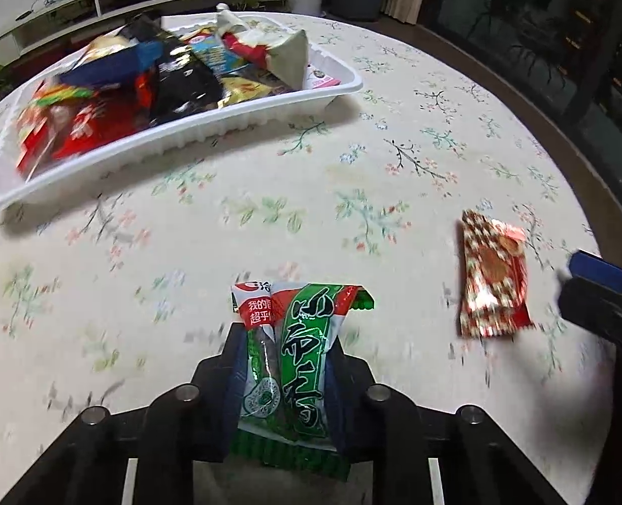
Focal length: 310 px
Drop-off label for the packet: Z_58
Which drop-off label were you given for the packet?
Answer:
The drop-off label for the packet is Z_58.
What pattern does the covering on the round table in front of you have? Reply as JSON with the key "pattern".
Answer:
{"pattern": "floral"}
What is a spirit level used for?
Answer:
A spirit level is used to check whether a surface is perfectly horizontal or vertical.
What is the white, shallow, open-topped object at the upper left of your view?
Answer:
It is a white plastic tray holding assorted snack packets.
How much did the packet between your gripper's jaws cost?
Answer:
I can't tell what it cost, since no price can be seen in the photo.
Please tell me the depth of the table at (189, 243) as seen from the camera. Tell me briefly.
Answer:
Somewhere near 0.160 m.
What's the spatial distance between the green snack packet at (296, 364) and the spot at pixel (287, 347)? Answer in a sentence.
Answer:
It comes to 0.007 m.
